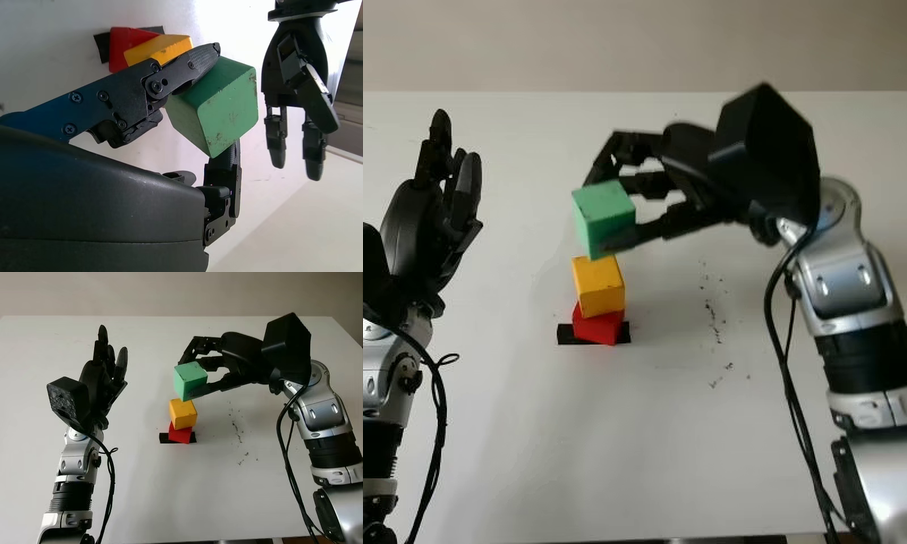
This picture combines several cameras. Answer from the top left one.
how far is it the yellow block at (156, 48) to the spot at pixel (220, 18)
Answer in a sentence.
A string stretched from the yellow block at (156, 48) to the spot at pixel (220, 18) would measure 19.5cm.
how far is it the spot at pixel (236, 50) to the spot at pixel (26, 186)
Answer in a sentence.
A string stretched from the spot at pixel (236, 50) to the spot at pixel (26, 186) would measure 38.6cm.
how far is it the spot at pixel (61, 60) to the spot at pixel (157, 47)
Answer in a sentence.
A string stretched from the spot at pixel (61, 60) to the spot at pixel (157, 47) would measure 10.8cm.
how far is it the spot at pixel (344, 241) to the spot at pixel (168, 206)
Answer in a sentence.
A string stretched from the spot at pixel (344, 241) to the spot at pixel (168, 206) would measure 76.4cm.
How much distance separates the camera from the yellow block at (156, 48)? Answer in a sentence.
The yellow block at (156, 48) has a depth from the camera of 18.9cm.
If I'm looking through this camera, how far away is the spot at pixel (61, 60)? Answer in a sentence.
In this image, the depth of the spot at pixel (61, 60) is roughly 22.5cm.
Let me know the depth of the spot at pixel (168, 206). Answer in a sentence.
The camera sees the spot at pixel (168, 206) at a depth of 7.7cm.
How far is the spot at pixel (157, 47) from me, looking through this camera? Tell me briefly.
The depth of the spot at pixel (157, 47) is 19.1cm.
